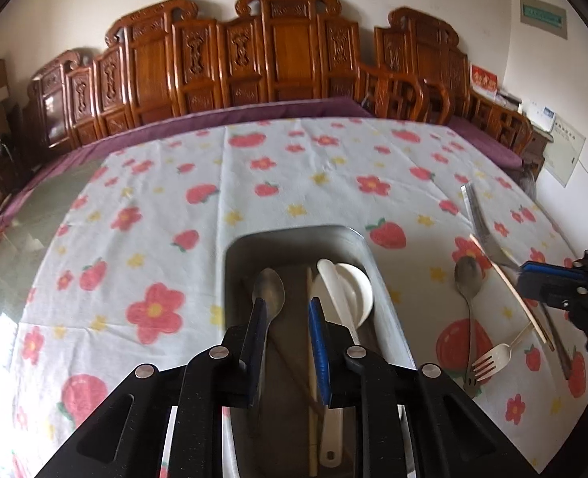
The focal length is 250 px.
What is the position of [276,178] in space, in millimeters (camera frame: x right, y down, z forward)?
(-27, -94, 375)

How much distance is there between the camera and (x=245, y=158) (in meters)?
0.42

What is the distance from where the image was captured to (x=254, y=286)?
22.5cm

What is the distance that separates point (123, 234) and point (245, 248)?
8.38 inches

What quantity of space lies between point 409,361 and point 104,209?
1.549 feet

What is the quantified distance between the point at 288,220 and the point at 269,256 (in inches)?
3.46

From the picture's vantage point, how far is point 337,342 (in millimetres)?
87

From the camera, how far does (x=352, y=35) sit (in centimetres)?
92.0

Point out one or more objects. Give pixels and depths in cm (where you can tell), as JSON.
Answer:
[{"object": "bench", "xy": [151, 78], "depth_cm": 88.0}, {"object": "white plastic ladle", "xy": [341, 292], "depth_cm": 20.4}, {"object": "small white plastic fork", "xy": [491, 358]}, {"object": "steel spoon", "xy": [269, 292], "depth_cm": 21.6}, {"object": "rectangular grey metal tin", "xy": [385, 292], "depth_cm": 17.4}]

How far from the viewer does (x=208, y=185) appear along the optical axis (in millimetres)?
367

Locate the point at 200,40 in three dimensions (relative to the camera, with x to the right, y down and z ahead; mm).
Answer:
(-440, -955, 835)

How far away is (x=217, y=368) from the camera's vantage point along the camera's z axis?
0.07 metres

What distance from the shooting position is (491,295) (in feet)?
0.73

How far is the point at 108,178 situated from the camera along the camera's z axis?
409 mm

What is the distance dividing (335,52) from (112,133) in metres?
1.23

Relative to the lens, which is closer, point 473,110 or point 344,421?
point 344,421

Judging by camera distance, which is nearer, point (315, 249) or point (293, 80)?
point (315, 249)

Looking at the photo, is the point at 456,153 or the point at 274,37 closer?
the point at 456,153
